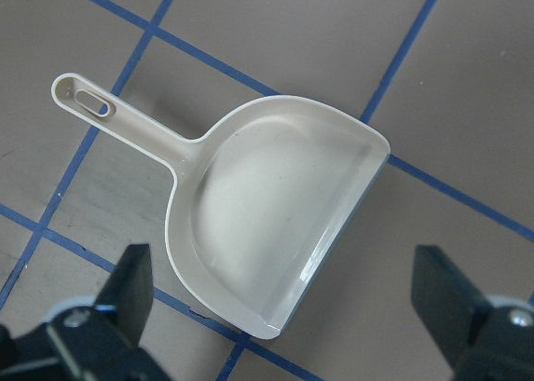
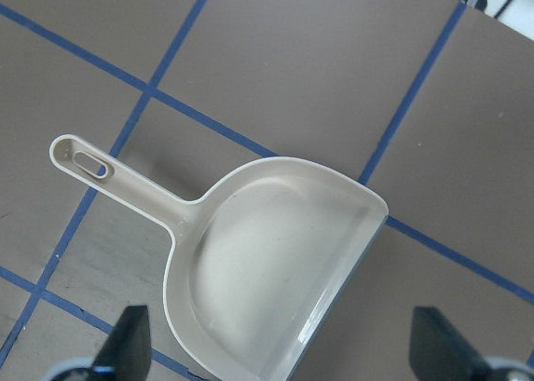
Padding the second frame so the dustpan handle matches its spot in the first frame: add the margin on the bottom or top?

bottom

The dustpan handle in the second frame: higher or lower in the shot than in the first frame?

lower

